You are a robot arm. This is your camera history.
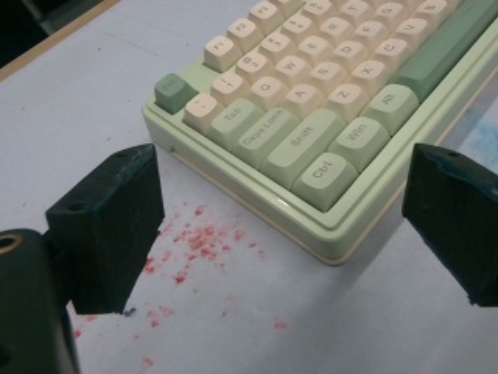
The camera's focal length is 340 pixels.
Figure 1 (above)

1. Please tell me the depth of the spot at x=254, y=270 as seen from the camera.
It's about 149 millimeters away.
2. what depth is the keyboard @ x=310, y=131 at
Estimated at 147 millimeters.
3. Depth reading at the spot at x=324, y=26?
That's 187 millimeters.
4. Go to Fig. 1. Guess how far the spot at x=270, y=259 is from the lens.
Estimated at 150 millimeters.
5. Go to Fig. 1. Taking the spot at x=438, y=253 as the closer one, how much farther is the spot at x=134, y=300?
71 millimeters.
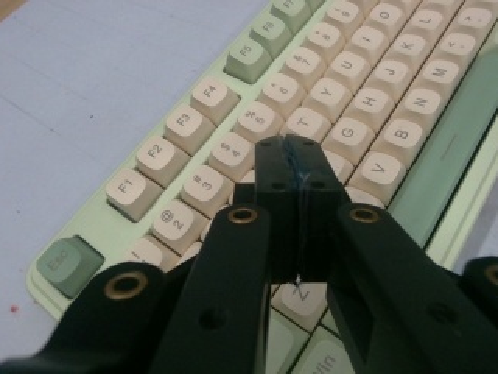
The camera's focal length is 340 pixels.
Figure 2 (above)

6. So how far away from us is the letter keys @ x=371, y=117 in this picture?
Depth: 142 millimeters.
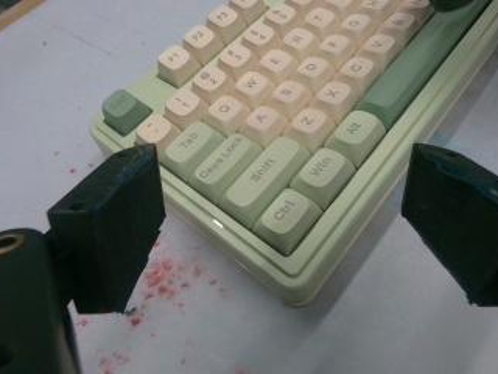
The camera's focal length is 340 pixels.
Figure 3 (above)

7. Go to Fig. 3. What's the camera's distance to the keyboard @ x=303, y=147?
I'd estimate 140 millimeters.
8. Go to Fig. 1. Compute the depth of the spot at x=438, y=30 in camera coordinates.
164 millimeters from the camera.
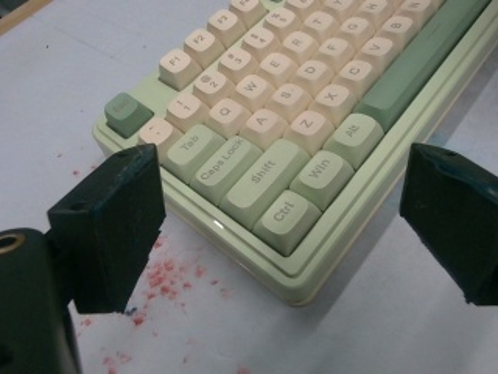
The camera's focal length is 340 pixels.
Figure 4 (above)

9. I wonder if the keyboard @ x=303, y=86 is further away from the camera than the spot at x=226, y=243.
Yes
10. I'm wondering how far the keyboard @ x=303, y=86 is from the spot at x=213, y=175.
They're about 62 millimeters apart.
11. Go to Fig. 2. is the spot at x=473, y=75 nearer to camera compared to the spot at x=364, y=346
No
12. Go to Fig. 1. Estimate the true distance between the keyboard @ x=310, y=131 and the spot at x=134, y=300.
Roughly 111 millimeters.
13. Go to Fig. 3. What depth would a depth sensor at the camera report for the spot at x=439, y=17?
Approximately 161 millimeters.
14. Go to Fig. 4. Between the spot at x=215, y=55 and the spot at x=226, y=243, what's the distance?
Roughly 108 millimeters in a straight line.
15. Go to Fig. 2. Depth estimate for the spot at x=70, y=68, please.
Looks like 254 millimeters.
